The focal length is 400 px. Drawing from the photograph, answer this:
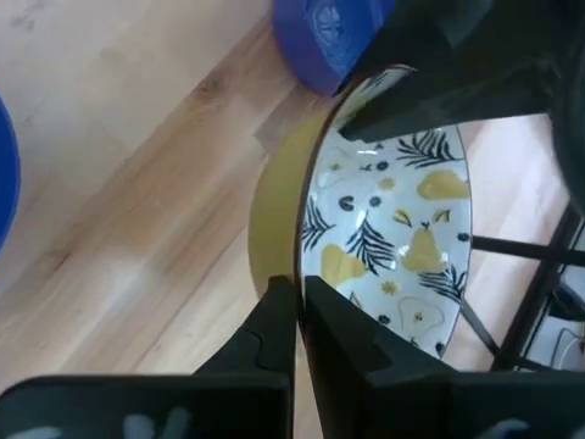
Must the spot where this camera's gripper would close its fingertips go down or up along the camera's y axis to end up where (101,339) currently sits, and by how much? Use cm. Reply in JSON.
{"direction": "down", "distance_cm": 4.2}

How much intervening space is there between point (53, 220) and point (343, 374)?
16.5 centimetres

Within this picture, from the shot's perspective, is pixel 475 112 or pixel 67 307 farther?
pixel 67 307

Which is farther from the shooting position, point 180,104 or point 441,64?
point 180,104

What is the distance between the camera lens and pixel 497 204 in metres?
0.396

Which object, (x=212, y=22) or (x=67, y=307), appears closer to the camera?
(x=67, y=307)

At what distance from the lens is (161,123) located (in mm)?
205

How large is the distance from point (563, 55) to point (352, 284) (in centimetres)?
10.5

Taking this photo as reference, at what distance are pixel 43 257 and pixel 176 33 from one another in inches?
5.22

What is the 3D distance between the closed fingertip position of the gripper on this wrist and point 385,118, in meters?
0.072

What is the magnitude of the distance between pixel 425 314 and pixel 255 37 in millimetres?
179

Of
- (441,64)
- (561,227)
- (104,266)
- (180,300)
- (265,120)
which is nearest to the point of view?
(441,64)

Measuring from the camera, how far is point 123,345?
20.0cm

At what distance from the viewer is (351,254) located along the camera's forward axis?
172 millimetres

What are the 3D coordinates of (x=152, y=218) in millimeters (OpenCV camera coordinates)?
(-74, 0, 205)

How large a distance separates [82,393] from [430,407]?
0.034 meters

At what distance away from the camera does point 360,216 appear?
172mm

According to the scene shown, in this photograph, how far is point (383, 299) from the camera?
172 mm

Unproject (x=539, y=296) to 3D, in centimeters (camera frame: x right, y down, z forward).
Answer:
(26.6, 8.4, 44.9)

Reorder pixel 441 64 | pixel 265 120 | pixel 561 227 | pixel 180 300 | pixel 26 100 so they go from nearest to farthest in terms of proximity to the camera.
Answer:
pixel 441 64 → pixel 26 100 → pixel 180 300 → pixel 265 120 → pixel 561 227

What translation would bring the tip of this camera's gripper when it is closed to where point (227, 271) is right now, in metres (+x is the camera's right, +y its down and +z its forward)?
(-0.041, 0.012, 0.123)

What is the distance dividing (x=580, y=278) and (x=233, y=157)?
45.2cm

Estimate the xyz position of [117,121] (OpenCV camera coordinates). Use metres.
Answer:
(-0.088, -0.049, 0.192)

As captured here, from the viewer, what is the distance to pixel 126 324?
0.656 ft

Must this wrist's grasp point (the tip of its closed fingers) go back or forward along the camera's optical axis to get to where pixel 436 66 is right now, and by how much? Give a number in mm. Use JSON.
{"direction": "forward", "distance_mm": 23}

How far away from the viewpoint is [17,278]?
170 millimetres

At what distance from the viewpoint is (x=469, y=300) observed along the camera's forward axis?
0.382 meters
